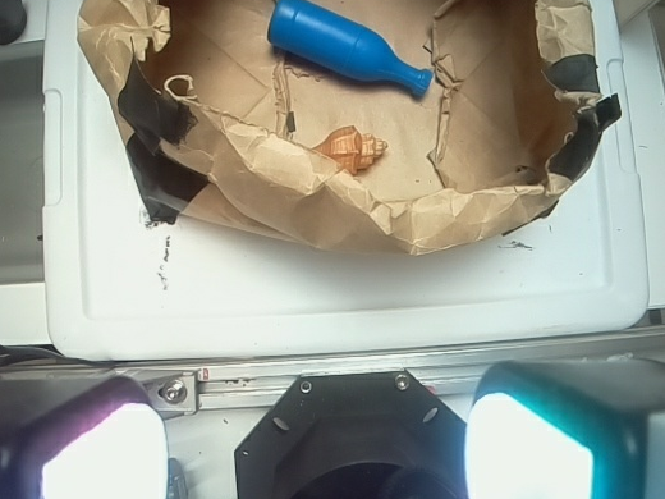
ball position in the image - not visible
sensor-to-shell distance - 30.2 cm
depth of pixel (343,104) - 31.5 cm
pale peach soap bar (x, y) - not found
